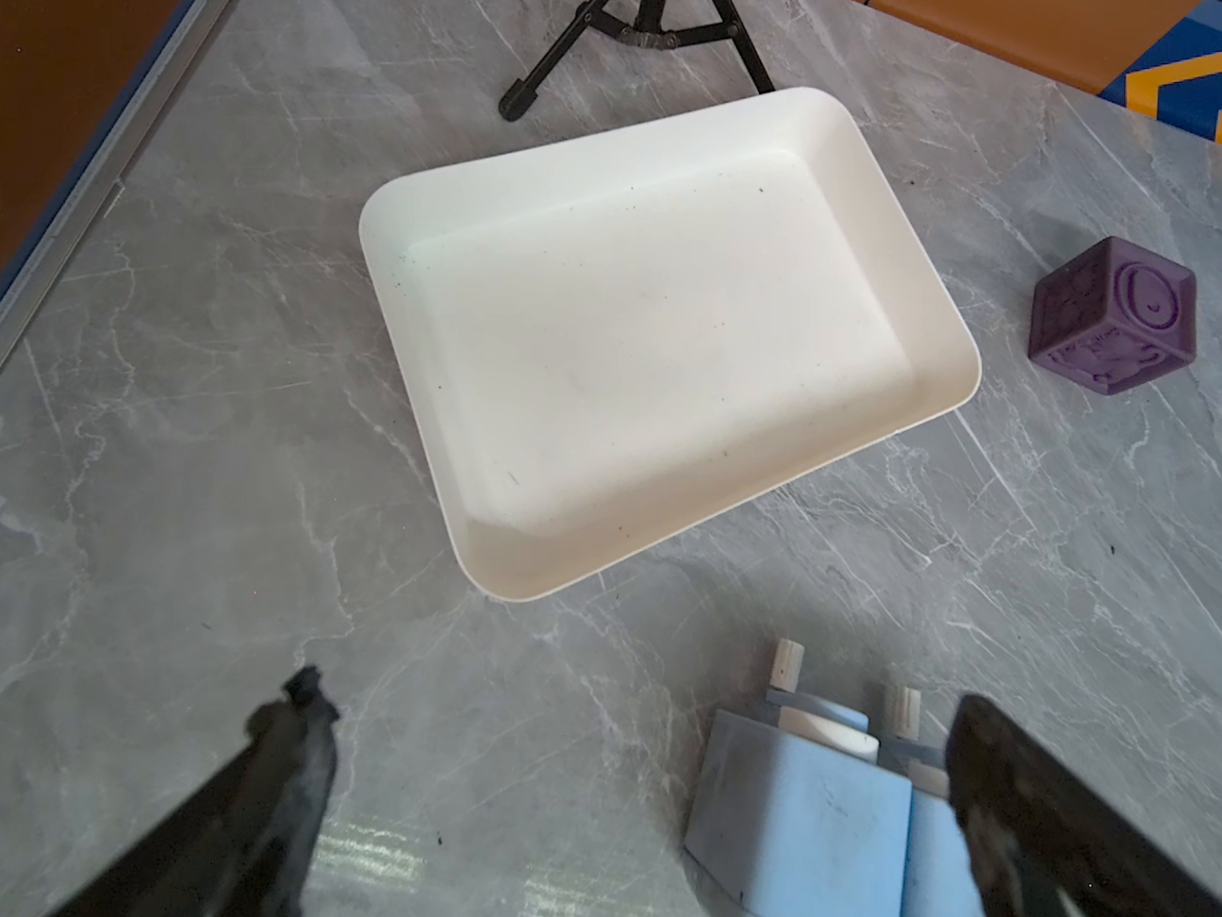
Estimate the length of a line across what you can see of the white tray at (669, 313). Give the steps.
True span: about 19.2 cm
Opposite edges: (575, 139), (740, 503)
Span in pixels = sqrt((740 - 575)^2 + (503 - 139)^2) = 400 px
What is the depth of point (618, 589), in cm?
29.3
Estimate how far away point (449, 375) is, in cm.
30.9
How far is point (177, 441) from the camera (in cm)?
27.7
